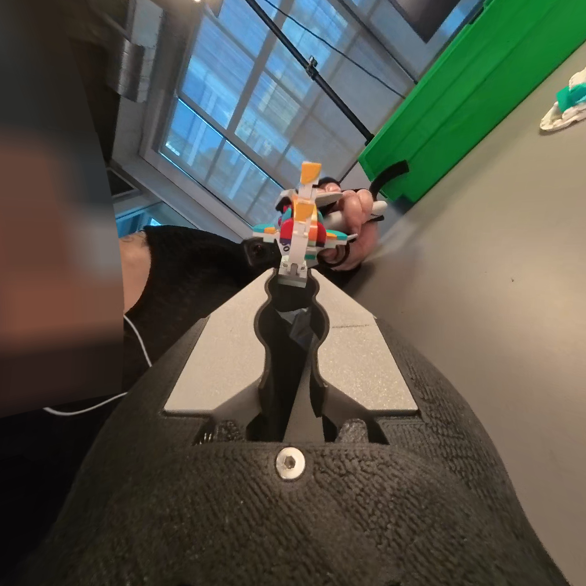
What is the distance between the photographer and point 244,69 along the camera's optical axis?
8.207ft

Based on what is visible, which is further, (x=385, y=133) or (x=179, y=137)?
(x=179, y=137)

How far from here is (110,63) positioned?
205.1 cm

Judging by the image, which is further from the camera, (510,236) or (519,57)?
(519,57)

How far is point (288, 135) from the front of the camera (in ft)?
8.938

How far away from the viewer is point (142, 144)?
3.082 m

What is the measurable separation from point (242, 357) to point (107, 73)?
320.6 centimetres

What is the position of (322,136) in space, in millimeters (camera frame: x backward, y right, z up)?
(-2636, 313, 1674)

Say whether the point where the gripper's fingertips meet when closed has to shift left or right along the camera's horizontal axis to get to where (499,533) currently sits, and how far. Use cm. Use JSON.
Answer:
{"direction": "right", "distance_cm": 3.7}

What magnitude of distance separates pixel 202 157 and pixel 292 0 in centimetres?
171.8

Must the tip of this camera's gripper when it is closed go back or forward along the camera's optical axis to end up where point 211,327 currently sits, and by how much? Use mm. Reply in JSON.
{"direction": "back", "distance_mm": 62}

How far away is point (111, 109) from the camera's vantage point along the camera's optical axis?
8.151 feet

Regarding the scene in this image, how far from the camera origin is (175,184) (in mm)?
3308

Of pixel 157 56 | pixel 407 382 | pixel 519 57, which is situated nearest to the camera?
pixel 407 382

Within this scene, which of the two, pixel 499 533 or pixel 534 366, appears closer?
pixel 499 533

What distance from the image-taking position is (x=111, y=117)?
2539 millimetres

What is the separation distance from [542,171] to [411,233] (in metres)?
0.127

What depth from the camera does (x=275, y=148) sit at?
2835mm

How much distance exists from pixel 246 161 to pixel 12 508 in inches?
131.97

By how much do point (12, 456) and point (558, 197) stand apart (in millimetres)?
453

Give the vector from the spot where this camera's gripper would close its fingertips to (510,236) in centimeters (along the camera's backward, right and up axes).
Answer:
(-1.4, 14.9, 2.5)

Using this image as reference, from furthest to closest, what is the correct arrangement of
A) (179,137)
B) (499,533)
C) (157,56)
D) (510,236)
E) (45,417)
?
(179,137) → (157,56) → (45,417) → (510,236) → (499,533)

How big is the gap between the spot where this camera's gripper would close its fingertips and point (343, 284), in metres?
0.243

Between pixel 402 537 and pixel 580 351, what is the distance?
0.113 m

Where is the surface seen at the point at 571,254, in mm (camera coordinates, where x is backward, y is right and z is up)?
(-125, 142, 20)

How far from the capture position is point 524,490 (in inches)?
3.38

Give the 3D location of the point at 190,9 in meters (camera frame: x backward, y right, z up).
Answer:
(-2.292, -0.952, 2.644)
